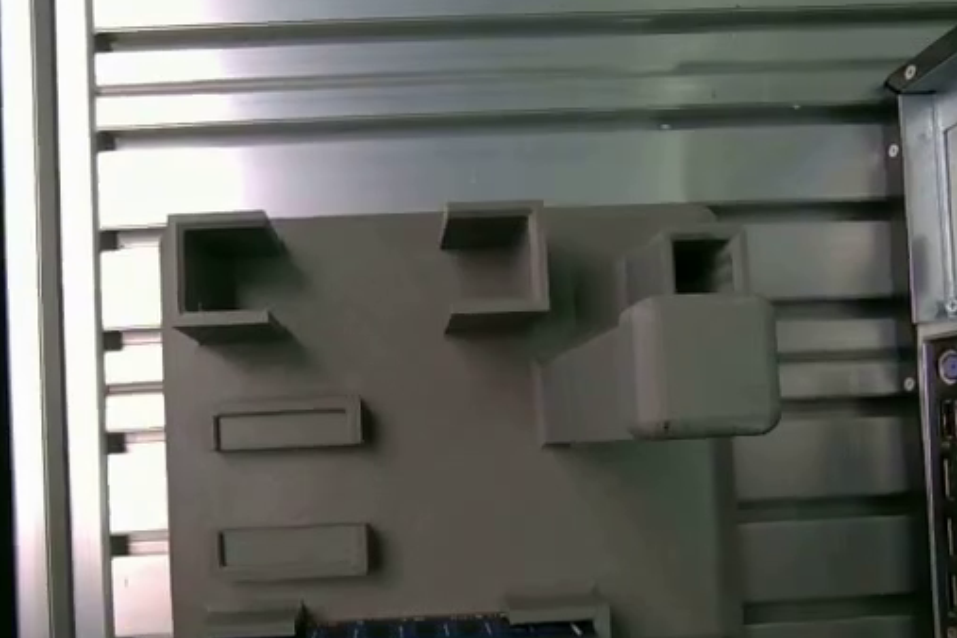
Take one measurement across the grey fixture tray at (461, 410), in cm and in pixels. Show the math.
Real size ~ 21.5 cm
Opposite edges: (170, 493), (729, 475)
Apparent size = sqrt((729 - 170)**2 + (493 - 475)**2) = 559 px
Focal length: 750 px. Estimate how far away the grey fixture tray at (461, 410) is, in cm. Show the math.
Depth = focal length * real size / apparent size = 750 * 21.5 / 559 = 28.8 cm
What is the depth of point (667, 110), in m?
0.299
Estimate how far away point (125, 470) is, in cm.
28.9
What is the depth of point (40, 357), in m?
0.290
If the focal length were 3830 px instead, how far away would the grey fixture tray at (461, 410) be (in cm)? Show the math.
Depth = focal length * real size / apparent size = 3830 * 21.5 / 559 = 147.3 cm
